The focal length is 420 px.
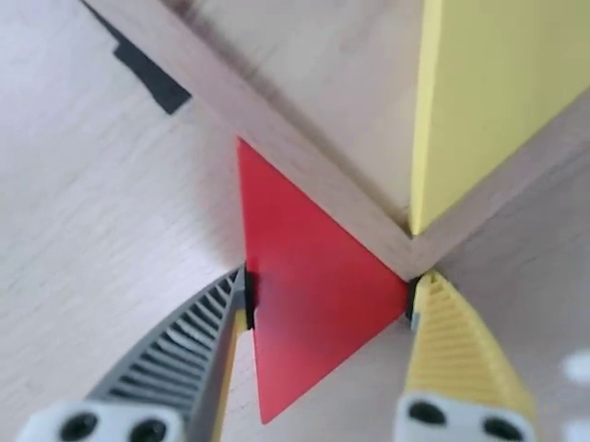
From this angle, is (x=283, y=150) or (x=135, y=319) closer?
(x=283, y=150)

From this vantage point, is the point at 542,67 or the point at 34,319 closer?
the point at 542,67

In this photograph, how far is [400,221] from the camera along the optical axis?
113 mm

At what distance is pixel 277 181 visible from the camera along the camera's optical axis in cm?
10.7

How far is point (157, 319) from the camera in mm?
128

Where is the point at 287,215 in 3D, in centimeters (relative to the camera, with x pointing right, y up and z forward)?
(0.1, 0.0, 11.1)

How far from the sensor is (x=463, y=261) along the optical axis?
0.12 m

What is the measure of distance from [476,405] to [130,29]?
0.328ft

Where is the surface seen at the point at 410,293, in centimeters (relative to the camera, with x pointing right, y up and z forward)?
(3.6, -2.2, 11.9)

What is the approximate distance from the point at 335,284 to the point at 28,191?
8.6 centimetres

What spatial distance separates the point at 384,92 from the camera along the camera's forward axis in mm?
98

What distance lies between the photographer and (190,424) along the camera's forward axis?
0.07 metres

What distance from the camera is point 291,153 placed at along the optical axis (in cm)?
10.2

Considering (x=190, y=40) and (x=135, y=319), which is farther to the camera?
(x=135, y=319)

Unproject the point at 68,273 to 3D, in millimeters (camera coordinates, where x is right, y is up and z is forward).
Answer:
(-62, -17, 121)

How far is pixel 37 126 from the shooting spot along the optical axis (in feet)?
0.34

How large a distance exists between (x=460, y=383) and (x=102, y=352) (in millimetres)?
106

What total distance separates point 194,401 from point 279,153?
0.06 meters

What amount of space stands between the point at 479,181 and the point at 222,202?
2.57 inches

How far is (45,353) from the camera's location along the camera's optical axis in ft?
0.44

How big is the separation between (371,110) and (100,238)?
79 mm
